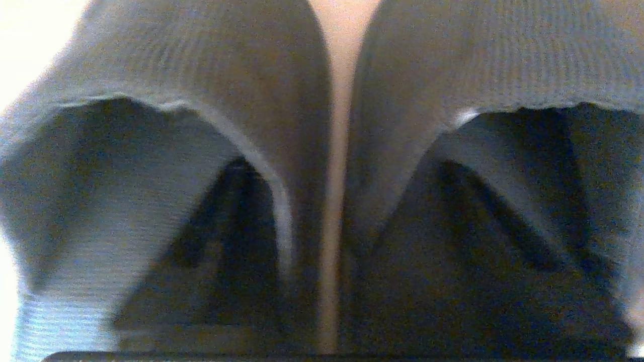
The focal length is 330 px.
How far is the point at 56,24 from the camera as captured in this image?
0.149 m

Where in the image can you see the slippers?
[201, 101]

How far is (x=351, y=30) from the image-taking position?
0.152 metres
